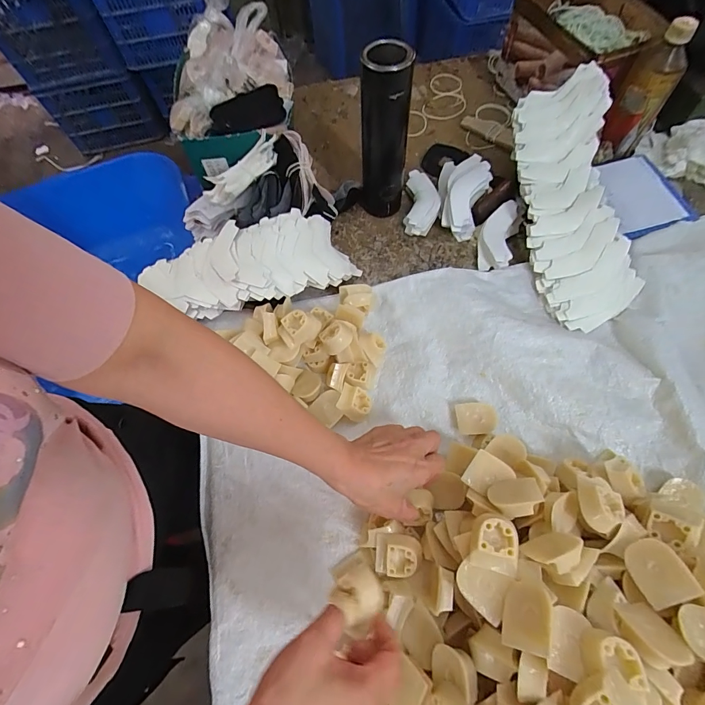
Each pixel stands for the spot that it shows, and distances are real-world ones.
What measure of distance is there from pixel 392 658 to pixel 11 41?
2.21 meters

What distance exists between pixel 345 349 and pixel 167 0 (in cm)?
167.8

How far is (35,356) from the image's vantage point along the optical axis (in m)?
0.20

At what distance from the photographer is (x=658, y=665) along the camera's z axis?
0.28 m

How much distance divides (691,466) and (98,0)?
2120mm

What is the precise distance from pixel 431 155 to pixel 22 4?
1.68 m

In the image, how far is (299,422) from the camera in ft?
0.99

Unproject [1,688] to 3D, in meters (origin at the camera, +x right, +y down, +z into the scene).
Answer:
(-0.164, 0.157, 0.176)

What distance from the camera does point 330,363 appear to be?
0.49 metres

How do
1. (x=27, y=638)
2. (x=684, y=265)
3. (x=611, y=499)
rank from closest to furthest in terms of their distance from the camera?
(x=27, y=638) < (x=611, y=499) < (x=684, y=265)

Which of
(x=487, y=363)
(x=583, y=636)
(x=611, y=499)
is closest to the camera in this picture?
(x=583, y=636)

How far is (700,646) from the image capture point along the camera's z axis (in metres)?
0.28

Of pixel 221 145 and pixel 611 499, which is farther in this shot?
pixel 221 145

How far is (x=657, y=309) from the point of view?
20.15 inches

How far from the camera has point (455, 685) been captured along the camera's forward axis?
0.31m

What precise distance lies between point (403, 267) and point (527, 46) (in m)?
0.48

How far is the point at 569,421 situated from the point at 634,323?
171 mm

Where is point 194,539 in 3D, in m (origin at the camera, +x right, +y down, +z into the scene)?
(-0.231, 0.274, 0.550)

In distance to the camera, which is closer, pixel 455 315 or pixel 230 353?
pixel 230 353

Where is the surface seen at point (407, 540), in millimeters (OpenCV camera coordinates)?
(56, 191, 384)

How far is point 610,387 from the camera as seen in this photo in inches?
18.44

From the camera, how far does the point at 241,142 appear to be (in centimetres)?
59.3

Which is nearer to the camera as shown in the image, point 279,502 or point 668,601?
point 668,601
